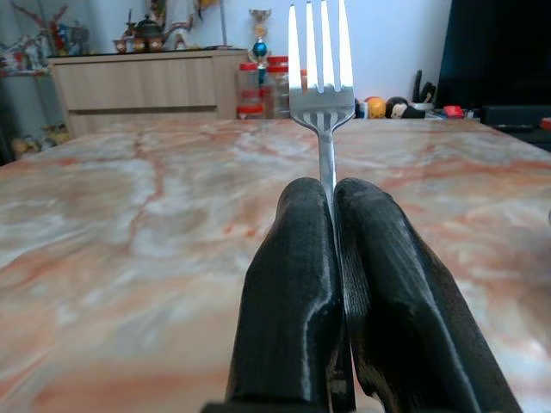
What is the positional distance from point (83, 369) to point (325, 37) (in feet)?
0.718

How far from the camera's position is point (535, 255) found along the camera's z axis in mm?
291

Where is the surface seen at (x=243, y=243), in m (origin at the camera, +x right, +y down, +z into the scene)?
(-0.028, 0.040, 0.323)

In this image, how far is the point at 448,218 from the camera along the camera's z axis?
356 millimetres

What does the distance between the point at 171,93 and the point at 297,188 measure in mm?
1227

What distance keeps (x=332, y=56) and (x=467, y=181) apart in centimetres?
40.5

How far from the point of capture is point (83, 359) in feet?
0.677

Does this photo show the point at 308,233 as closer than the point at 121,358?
Yes

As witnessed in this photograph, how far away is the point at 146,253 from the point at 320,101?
0.802ft

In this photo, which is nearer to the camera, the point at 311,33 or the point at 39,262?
the point at 311,33

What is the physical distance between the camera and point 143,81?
1.192 meters

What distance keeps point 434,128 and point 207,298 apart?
695 mm

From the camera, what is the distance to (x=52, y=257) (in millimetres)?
311

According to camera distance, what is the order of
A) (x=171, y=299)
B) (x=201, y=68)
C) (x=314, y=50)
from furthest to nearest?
(x=201, y=68), (x=171, y=299), (x=314, y=50)

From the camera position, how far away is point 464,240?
316mm

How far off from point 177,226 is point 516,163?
500mm

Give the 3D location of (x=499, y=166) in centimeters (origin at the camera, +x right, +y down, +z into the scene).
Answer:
(33.8, -5.2, 50.9)

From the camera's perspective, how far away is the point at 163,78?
1182 millimetres

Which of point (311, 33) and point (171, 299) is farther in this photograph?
point (171, 299)

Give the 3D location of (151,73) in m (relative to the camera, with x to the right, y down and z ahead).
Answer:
(-0.419, -0.439, 1.179)

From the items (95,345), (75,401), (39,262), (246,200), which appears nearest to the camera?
(75,401)

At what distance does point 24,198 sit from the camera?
0.449 metres

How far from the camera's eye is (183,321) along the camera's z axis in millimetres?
232
